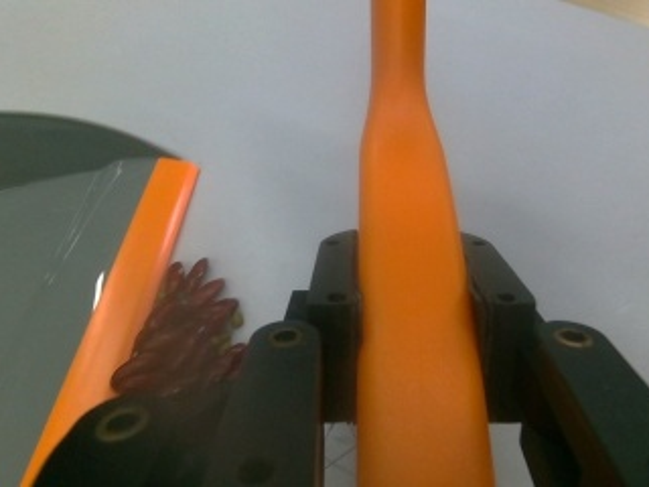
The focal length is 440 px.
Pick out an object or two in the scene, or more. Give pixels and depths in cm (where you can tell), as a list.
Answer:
- handle [400, 122]
- beans [183, 331]: 15.7 cm

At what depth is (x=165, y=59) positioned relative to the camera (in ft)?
0.826

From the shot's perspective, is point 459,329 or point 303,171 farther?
point 303,171

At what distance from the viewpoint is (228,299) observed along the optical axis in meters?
0.164

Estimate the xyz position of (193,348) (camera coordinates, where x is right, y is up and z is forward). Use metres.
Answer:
(-0.043, -0.035, 0.152)

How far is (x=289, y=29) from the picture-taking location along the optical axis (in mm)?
262

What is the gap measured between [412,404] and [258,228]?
0.405 ft

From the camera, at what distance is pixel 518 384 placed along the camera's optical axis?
73 millimetres

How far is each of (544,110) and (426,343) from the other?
0.183m

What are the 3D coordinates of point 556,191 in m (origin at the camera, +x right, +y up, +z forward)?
(0.100, 0.022, 0.182)

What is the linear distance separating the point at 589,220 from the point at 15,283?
0.743 feet

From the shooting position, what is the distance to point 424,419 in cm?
6.8

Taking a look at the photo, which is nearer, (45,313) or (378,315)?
(378,315)

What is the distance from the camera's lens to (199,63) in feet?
0.813

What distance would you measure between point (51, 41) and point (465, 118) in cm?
24.0

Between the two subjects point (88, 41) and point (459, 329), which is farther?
point (88, 41)

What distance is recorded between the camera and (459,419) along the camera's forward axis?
0.221ft

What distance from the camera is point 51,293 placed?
0.171 meters
